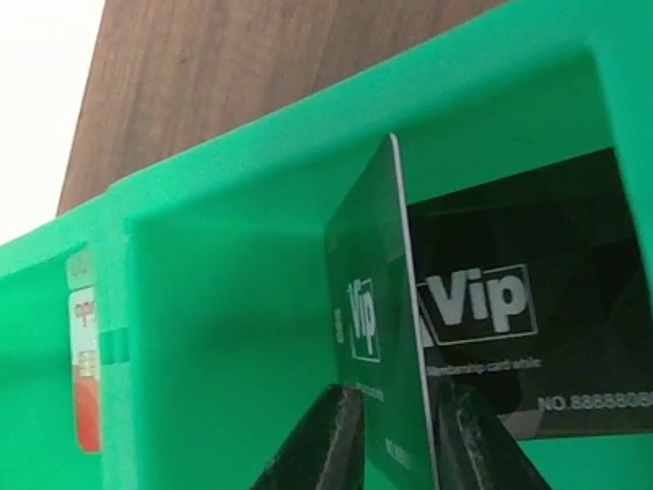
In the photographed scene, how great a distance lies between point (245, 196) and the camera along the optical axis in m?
0.12

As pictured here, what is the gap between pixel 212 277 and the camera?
0.15 m

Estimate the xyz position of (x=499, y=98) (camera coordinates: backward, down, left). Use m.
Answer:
(-0.082, -0.020, -0.023)

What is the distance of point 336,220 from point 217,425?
5.2 cm

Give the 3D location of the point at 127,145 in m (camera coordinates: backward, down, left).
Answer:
(-0.300, -0.046, 0.091)

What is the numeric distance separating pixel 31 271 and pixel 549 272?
0.14 meters

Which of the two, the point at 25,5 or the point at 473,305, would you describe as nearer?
the point at 473,305

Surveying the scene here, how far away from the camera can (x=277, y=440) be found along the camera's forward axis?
153mm

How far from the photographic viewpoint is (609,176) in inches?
4.68

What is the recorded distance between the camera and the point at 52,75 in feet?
1.06

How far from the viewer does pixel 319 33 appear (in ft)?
0.69

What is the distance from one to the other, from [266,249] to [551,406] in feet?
0.25

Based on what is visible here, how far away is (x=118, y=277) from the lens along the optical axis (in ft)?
0.46

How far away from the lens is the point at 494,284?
0.450ft

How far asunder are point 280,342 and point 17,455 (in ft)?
0.41

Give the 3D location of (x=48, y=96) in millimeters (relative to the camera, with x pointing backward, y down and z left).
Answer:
(-327, -75, 139)

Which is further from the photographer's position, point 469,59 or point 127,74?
point 127,74

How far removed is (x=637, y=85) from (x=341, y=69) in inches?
5.84

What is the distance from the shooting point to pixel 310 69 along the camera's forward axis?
0.21 m

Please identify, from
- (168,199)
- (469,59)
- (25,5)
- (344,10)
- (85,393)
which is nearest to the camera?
(469,59)

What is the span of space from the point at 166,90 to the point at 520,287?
19.7 centimetres

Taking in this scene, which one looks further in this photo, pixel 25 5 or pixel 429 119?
pixel 25 5

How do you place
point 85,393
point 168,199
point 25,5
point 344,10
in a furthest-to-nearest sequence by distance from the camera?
point 25,5 → point 85,393 → point 344,10 → point 168,199
